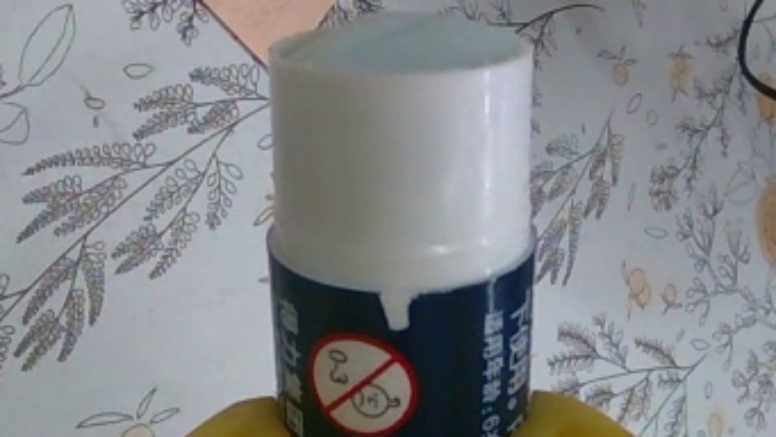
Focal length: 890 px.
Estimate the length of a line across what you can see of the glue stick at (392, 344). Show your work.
True size: about 2.3 cm
Endpoints: (276, 344), (529, 344)
Size in the image = 529 - 276 = 253 px
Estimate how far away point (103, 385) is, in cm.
18.6
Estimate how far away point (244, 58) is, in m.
0.219
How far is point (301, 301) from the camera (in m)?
0.075
